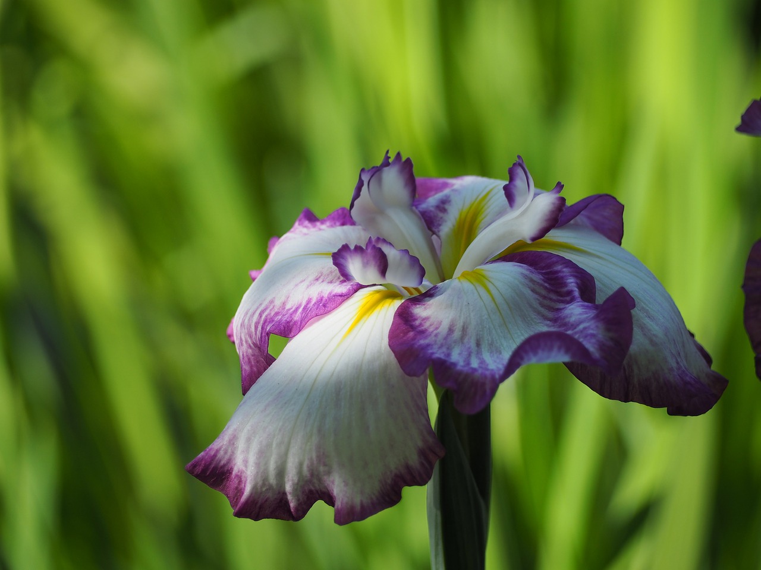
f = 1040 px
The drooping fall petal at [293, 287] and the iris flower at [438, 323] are 0.051 m apart.
